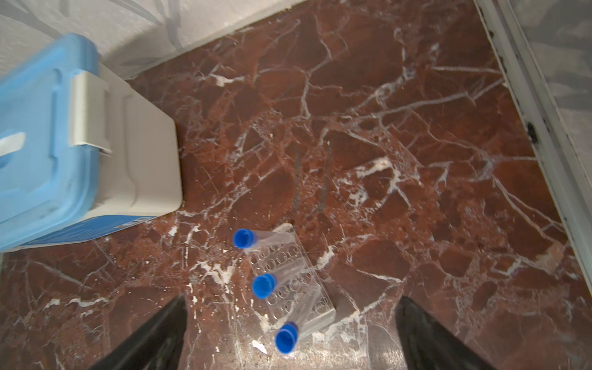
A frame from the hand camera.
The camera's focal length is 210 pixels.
### Would you say the blue lid at <48, 171> is left or right of the gripper?
A) left B) right
A

### how much further forward from the fingertips to the blue lid at <48, 171>
A) 4.1 cm B) 8.3 cm C) 16.7 cm D) 33.7 cm
C

